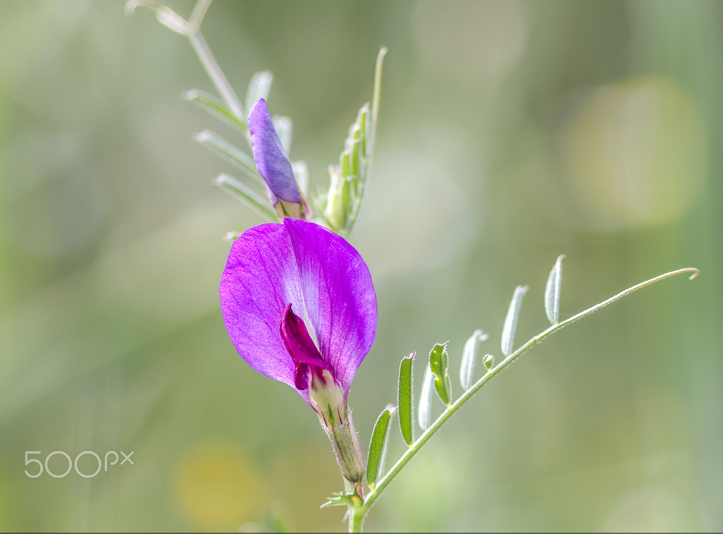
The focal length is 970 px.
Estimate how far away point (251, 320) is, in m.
0.11
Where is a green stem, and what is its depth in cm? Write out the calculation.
Location: (453, 407)
Edge pixels: (348, 509), (696, 268)
Span in pixels = √((696 − 348)² + (509 − 268)²) = 423 px
Real span ≈ 4.7 cm
Distance = focal length × real span ÷ span in pixels = 970 × 4.7 ÷ 423 = 10.8 cm
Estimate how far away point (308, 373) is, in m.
0.11
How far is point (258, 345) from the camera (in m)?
0.11
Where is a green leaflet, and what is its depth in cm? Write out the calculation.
Location: (406, 398)
Edge pixels: (406, 356), (407, 444)
Span in pixels = √((407 − 406)² + (444 − 356)²) = 88 px
Real span ≈ 1.0 cm
Distance = focal length × real span ÷ span in pixels = 970 × 1.0 ÷ 88 = 11.0 cm
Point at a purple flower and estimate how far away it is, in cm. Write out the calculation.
Location: (300, 311)
Edge pixels: (266, 223), (345, 419)
Span in pixels = √((345 − 266)² + (419 − 223)²) = 211 px
Real span ≈ 2.3 cm
Distance = focal length × real span ÷ span in pixels = 970 × 2.3 ÷ 211 = 10.6 cm
